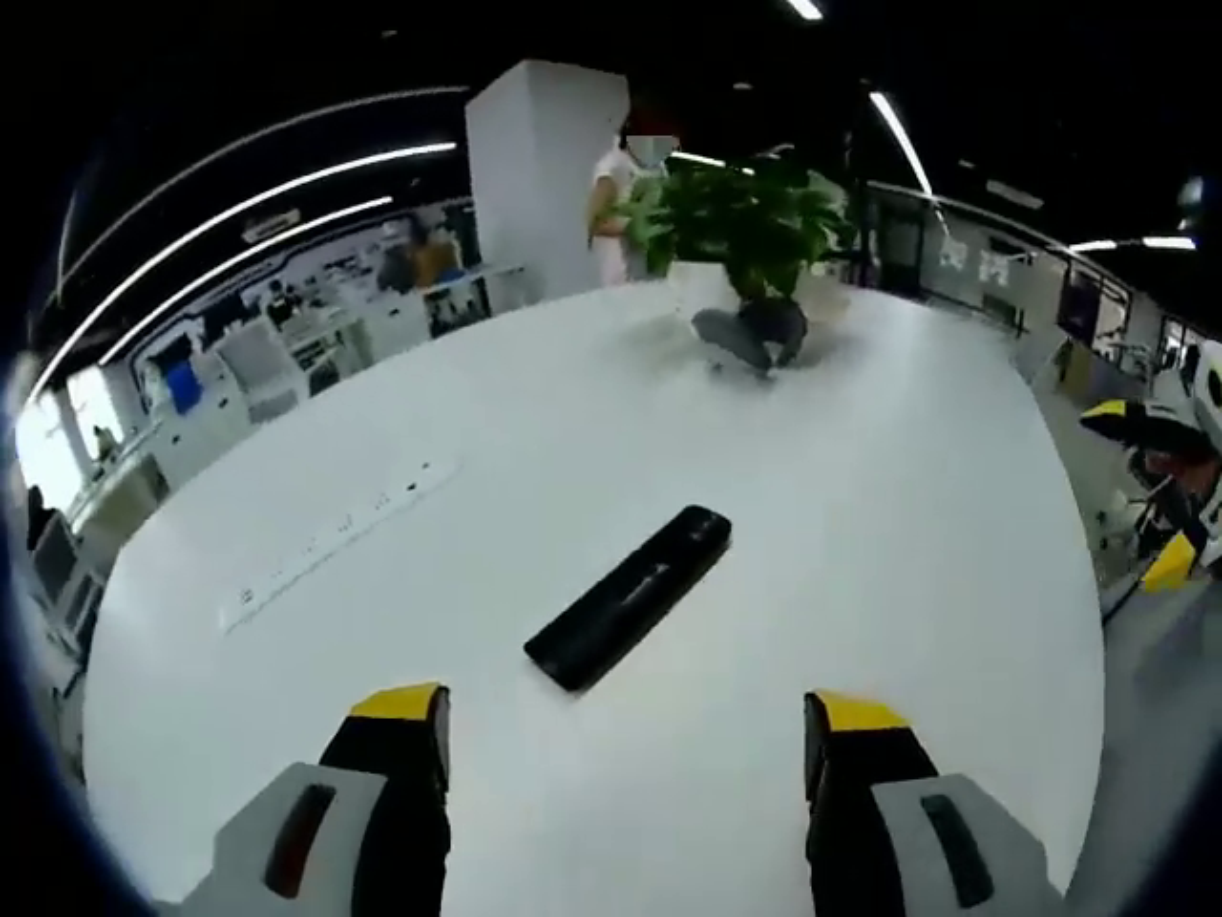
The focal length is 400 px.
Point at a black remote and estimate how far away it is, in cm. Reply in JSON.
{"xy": [596, 631], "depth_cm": 20.5}
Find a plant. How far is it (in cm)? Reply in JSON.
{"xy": [766, 220], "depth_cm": 42.0}
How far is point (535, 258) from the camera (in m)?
2.28
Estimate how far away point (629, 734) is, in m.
0.17
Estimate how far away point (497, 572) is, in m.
0.26
